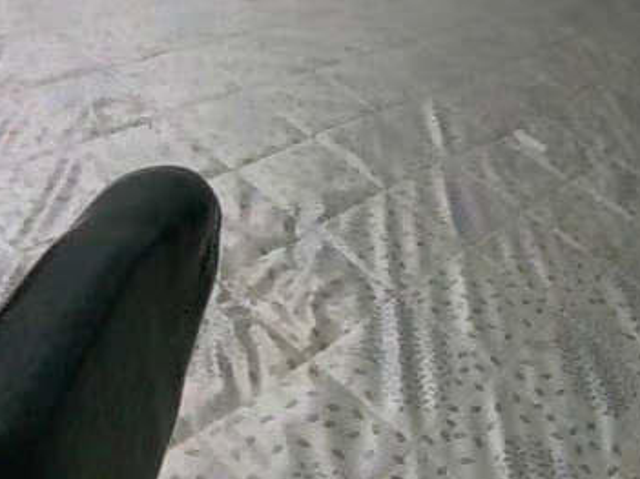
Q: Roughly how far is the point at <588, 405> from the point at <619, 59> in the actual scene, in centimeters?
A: 61.3 centimeters
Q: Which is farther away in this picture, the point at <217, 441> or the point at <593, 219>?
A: the point at <593, 219>
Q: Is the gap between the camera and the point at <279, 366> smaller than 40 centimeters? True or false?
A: false
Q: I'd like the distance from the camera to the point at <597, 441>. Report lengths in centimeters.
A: 49.8 centimeters
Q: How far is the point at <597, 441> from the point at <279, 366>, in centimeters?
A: 21.9 centimeters
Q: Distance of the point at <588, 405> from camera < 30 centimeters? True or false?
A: false
